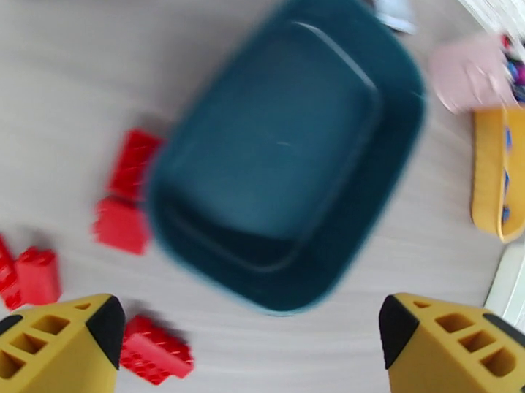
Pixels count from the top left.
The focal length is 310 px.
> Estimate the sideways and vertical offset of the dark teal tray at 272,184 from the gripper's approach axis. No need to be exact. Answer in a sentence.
The sideways and vertical offset from the gripper's axis to the dark teal tray at 272,184 is 2 centimeters to the right and 5 centimeters down.
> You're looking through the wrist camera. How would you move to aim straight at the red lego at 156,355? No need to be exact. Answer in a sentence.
Pointing the fingers straight at the red lego at 156,355 calls for a shift of 7 centimeters to the left and 15 centimeters down.
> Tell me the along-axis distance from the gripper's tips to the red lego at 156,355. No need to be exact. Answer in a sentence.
In the pointing direction, the distance still to close between the jaws and the red lego at 156,355 is 6 centimeters.
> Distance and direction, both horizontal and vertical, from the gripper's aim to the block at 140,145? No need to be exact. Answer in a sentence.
To aim the arm at the block at 140,145, jog it 7 centimeters to the left and 0 centimeters up.
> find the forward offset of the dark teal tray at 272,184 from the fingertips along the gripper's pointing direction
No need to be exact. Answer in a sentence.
Ignoring sideways offset, the dark teal tray at 272,184 is ahead of the fingertips along the gripper's axis by 17 centimeters.
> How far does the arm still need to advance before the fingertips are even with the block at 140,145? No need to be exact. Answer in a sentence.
The forward distance from the fingertips along the approach axis to the block at 140,145 is 14 centimeters.
